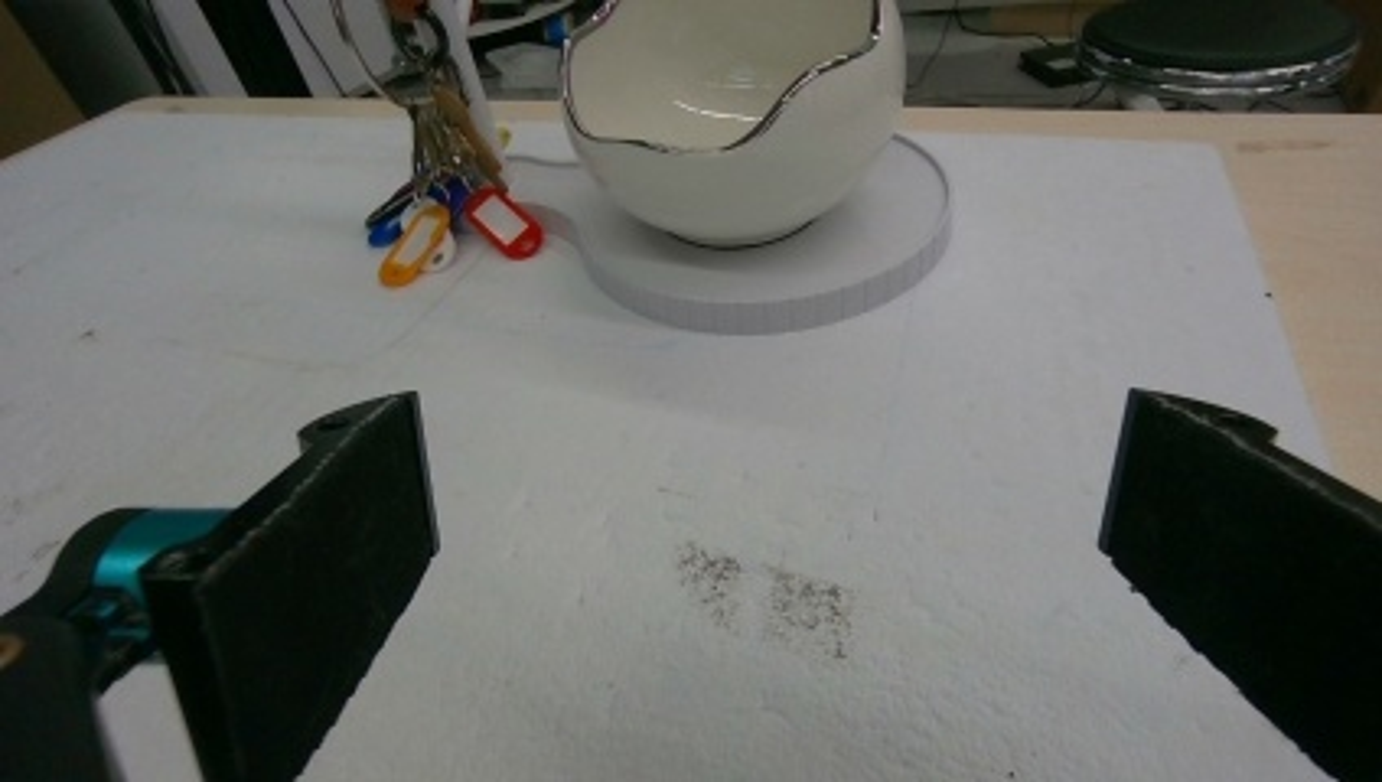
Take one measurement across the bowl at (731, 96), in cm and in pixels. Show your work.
True size ~ 12.3 cm
Edge pixels: (565, 123), (894, 123)
Apparent size = 894 - 565 = 329 px
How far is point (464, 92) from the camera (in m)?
0.328
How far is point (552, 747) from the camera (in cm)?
16.9
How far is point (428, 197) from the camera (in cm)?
34.7
